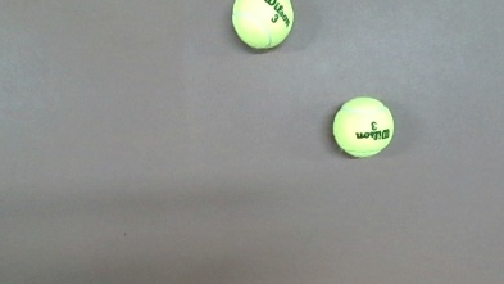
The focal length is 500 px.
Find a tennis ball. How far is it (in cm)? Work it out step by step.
Location: (262, 9)
Opposite edges: (232, 16), (293, 16)
Span in the image = 293 - 232 = 61 px
Actual span ≈ 6.5 cm
Distance from the camera = focal length · actual span / span in the image = 500 · 6.5 / 61 = 53.3 cm
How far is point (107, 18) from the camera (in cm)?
58.7
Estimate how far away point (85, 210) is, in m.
0.64
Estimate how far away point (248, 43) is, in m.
0.56
